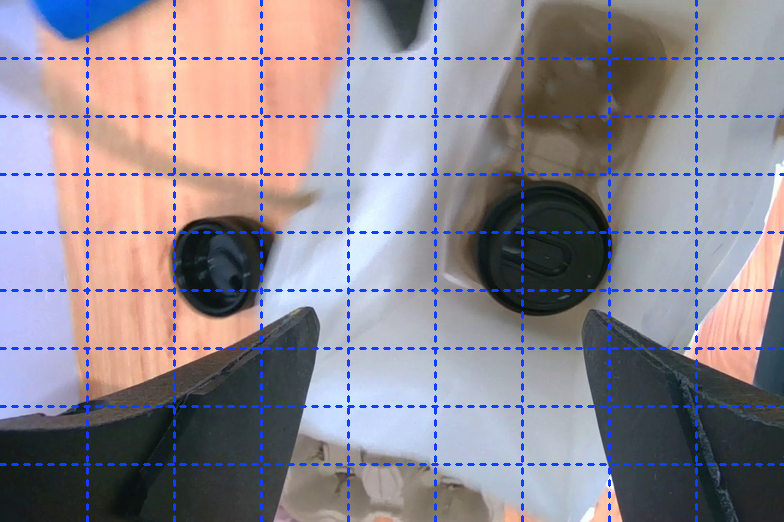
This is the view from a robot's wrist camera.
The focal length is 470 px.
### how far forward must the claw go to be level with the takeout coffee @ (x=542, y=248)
11.3 cm

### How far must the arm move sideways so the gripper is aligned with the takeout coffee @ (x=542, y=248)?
5.5 cm to the right

